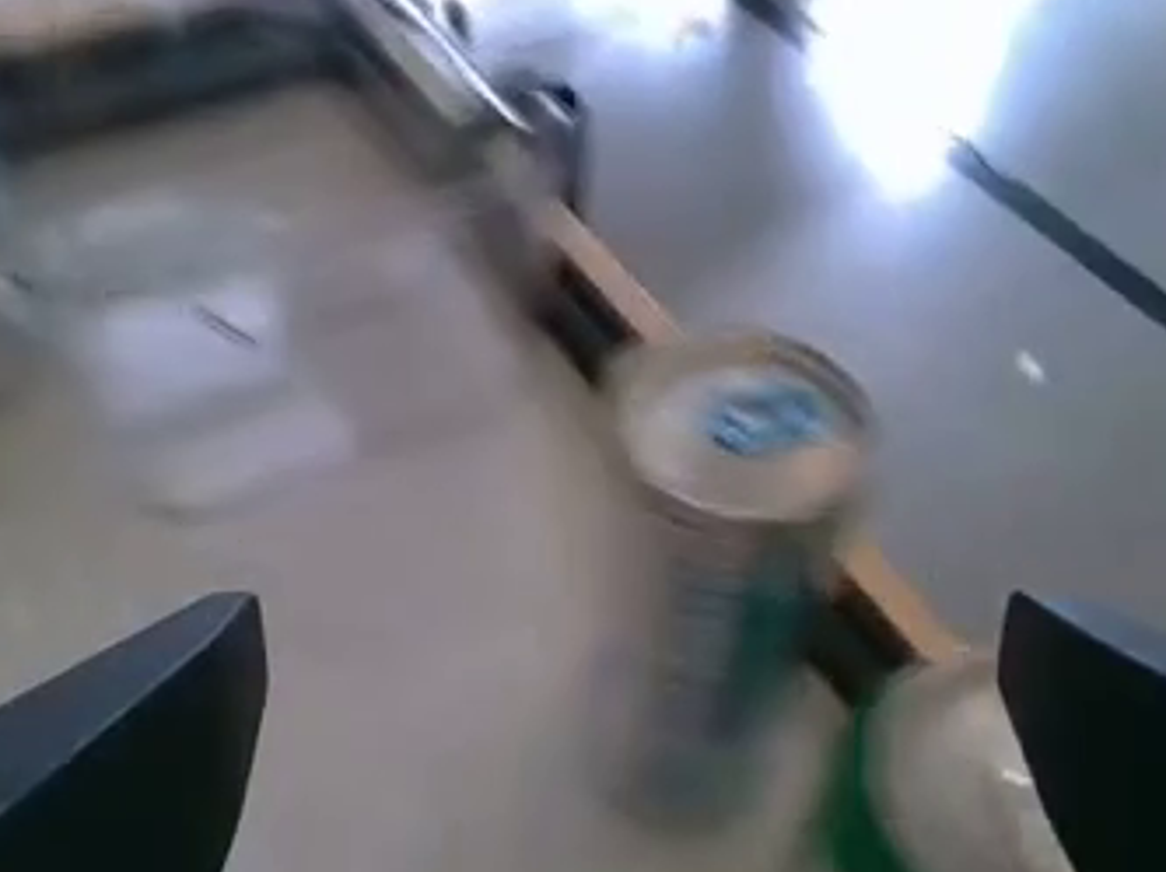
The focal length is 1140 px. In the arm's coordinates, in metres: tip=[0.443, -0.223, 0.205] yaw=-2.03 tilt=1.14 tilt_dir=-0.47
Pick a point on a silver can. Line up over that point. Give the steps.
Silver can: at (740, 411)
Spot straight below the gripper: below the image
Error right in the image: about 0.030 m
Error up in the image: about 0.100 m
Image right, in the arm's axes = (cos(yaw), sin(yaw)) = (cos(-2.03), sin(-2.03)) = (-0.443, -0.896)
Image up, in the arm's axes = (-sin(yaw), cos(yaw)) = (0.896, -0.443)
Move = error right * image right + error up * image up = 0.030 * (-0.443, -0.896) + 0.100 * (0.896, -0.443) = (0.076, -0.071) m
Target = tip + move = (0.443, -0.223) + (0.076, -0.071) = (0.519, -0.294) m
Length of the move = sqrt(0.076^2 + (-0.071)^2) = 0.104 m
Lined up already (within 0.02 m)? 0.104 >= 0.02, so no
